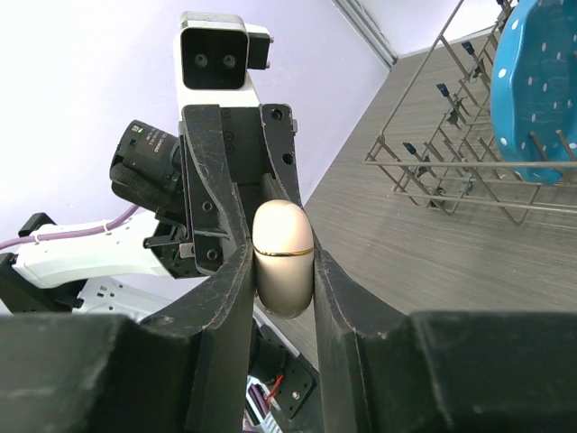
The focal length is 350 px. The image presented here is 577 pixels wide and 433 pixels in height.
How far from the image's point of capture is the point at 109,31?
658mm

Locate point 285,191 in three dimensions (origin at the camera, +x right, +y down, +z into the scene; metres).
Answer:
(-0.003, -0.013, 0.193)

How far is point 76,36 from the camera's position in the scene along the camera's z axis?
636 mm

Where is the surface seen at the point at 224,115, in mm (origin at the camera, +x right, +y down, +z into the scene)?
(-41, -64, 222)

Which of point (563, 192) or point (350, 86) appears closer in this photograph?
point (563, 192)

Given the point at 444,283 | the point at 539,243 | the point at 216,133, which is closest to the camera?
the point at 216,133

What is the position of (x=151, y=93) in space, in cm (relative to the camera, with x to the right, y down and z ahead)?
(-28.2, -24.9, 71.1)

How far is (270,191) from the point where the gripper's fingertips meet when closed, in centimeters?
7.2

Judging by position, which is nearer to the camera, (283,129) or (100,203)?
(283,129)

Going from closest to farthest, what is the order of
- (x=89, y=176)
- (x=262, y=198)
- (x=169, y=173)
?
(x=262, y=198) < (x=169, y=173) < (x=89, y=176)

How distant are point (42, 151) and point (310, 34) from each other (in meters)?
0.63

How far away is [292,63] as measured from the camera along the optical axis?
0.84 meters

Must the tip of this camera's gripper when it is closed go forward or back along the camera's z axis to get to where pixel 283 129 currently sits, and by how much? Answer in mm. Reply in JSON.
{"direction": "forward", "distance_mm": 68}

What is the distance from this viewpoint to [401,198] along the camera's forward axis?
1.996 ft

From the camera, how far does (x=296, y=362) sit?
573 millimetres

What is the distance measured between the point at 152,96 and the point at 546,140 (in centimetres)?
66.9

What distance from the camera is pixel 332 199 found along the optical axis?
76.9 centimetres

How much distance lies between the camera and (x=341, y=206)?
28.86 inches

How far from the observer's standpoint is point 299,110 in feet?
2.86

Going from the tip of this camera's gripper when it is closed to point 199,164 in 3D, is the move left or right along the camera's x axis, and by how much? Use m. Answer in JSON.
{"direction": "left", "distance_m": 0.047}

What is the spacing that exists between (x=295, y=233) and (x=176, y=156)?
0.19 meters

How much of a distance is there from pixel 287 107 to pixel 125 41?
610 mm

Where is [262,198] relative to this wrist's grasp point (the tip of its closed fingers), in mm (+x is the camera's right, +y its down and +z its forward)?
(-15, -29, 80)

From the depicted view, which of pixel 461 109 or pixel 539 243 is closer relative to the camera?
pixel 539 243

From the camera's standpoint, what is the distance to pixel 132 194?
11.69 inches

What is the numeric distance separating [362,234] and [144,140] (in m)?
0.44

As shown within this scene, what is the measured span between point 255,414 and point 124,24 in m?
0.75
